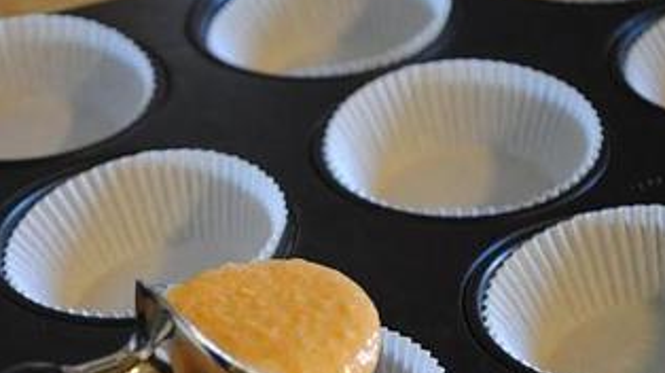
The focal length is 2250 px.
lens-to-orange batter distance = 47.9 centimetres
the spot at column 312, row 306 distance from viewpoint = 48.7 centimetres
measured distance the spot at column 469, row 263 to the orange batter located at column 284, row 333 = 11.1 centimetres
